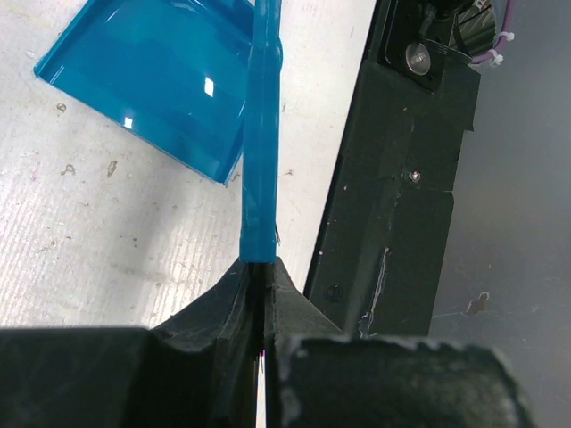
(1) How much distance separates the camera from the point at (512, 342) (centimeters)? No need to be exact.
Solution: approx. 41 cm
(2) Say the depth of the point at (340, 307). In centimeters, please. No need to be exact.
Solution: approx. 31 cm
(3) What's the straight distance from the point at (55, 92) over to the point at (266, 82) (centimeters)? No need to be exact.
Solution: approx. 19 cm
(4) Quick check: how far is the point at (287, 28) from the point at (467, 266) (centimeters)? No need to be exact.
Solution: approx. 28 cm
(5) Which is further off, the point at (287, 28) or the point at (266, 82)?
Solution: the point at (287, 28)
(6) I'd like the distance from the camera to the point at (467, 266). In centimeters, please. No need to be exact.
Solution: approx. 38 cm
